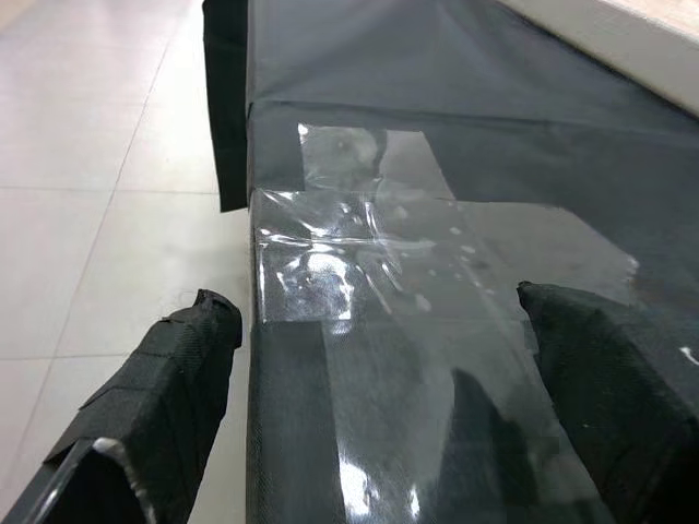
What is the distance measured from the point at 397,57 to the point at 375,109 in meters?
0.076

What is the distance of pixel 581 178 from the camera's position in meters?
0.205

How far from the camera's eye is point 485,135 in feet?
0.731

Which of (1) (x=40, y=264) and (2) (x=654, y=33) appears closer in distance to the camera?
(2) (x=654, y=33)

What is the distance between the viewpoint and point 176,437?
7.0cm

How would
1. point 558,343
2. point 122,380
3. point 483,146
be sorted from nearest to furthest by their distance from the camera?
point 122,380 < point 558,343 < point 483,146

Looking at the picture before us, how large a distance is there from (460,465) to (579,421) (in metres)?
0.032

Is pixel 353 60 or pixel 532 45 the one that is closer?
pixel 353 60

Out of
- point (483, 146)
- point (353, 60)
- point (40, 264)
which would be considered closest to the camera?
point (483, 146)

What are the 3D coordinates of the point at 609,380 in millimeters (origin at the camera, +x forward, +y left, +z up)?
(72, -43, -18)

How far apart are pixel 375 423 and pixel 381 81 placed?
0.207 meters

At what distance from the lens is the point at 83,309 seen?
2.700ft

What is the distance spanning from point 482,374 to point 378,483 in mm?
41

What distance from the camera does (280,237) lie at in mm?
151

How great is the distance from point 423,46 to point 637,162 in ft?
0.517

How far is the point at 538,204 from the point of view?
7.24 inches

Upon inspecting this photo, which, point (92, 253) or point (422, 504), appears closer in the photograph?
point (422, 504)

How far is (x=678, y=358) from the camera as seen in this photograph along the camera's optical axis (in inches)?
2.56

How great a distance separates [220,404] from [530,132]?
0.209 m

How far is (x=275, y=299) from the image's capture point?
13.1 cm

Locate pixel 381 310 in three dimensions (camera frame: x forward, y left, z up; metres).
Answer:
(0.133, -0.010, -0.013)

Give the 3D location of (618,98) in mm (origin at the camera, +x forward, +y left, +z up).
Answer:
(279, -174, 109)

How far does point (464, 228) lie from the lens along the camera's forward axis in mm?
166
